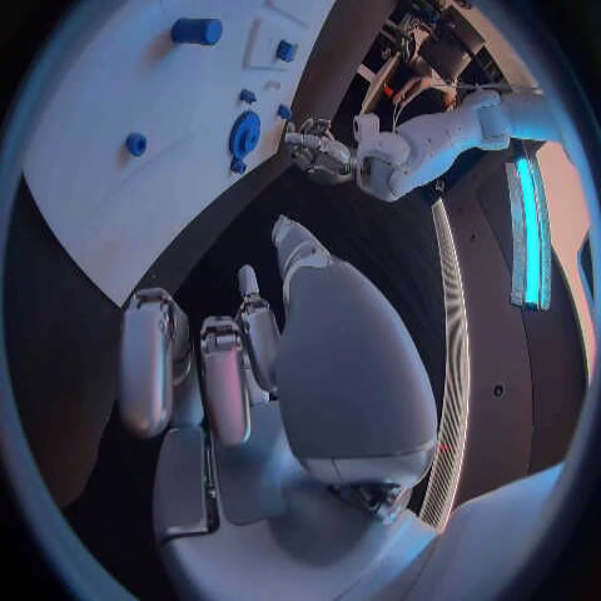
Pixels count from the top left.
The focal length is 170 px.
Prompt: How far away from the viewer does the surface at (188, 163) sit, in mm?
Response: 147 mm

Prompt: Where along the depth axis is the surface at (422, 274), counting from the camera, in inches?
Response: 49.2 in

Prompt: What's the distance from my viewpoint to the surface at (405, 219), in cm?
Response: 145.0 cm

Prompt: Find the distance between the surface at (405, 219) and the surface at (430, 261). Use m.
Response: 0.428 m

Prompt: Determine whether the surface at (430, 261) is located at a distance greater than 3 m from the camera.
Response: no

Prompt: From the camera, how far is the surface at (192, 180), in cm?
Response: 17.1 cm

